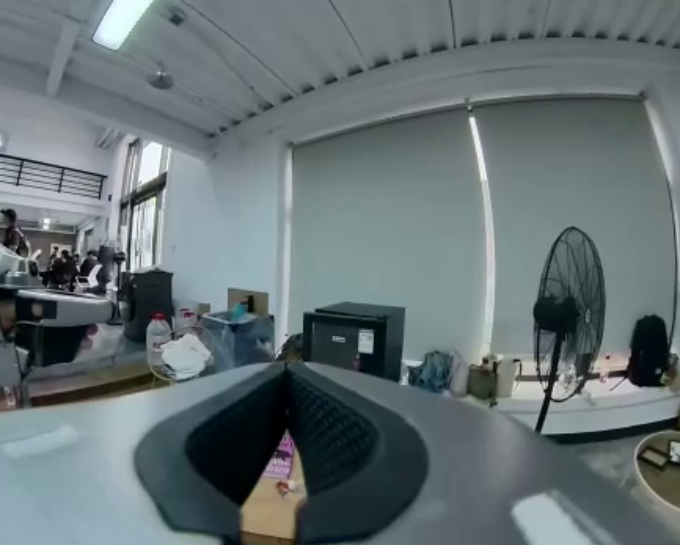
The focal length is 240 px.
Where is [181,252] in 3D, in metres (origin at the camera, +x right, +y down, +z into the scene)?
(-2.124, -0.244, 2.747)

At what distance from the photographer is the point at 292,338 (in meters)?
1.902

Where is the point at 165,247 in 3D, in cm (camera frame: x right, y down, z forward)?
(-258.7, -33.5, 294.4)

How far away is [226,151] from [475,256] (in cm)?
270.8

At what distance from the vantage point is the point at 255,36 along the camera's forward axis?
3.619ft

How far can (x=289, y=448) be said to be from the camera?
914 mm

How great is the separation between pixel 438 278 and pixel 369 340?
100.0 cm

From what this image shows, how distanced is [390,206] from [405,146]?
0.509m

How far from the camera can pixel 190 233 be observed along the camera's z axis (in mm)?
2653

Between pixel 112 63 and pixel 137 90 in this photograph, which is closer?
pixel 112 63

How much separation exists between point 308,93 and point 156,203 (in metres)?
3.696

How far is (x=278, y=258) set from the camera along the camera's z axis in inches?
83.83

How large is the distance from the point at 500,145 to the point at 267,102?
205.0 cm

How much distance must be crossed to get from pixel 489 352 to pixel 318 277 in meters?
1.497

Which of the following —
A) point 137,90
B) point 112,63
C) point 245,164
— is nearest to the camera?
point 112,63

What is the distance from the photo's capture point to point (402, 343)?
135.8 cm

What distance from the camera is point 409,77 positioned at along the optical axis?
1465 mm

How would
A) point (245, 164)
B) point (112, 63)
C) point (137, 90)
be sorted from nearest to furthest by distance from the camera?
point (112, 63)
point (137, 90)
point (245, 164)

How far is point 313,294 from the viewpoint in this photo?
7.127 feet

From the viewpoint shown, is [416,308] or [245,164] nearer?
[416,308]

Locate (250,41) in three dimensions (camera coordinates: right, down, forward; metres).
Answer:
(-0.547, -1.614, 1.135)

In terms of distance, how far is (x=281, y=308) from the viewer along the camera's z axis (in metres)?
2.198

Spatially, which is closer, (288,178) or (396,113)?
(396,113)
